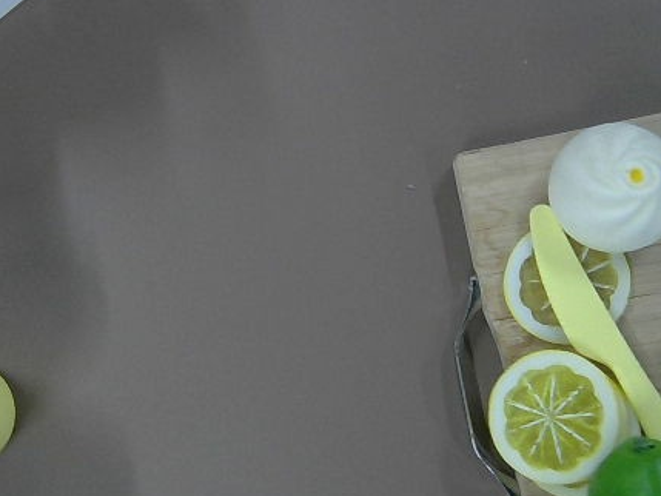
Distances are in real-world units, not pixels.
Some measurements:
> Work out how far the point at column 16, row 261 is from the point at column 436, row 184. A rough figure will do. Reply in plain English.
~23 centimeters
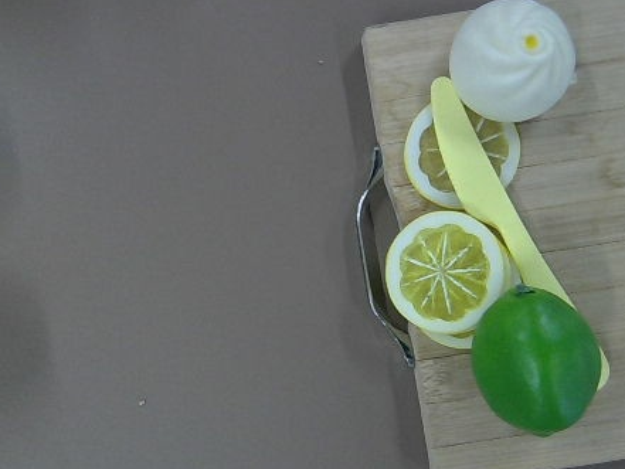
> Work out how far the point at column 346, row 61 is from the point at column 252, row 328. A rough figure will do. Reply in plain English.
~15 centimeters
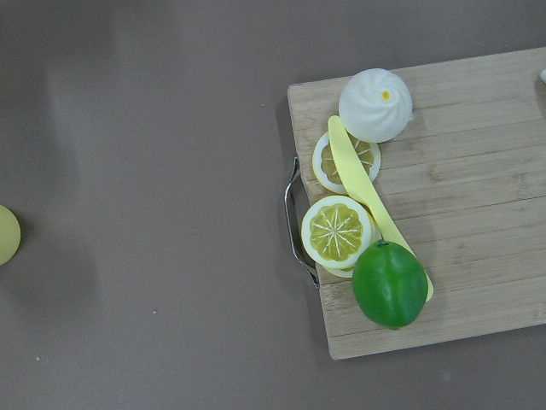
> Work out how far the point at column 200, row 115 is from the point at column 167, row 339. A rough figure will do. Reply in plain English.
~20 centimeters
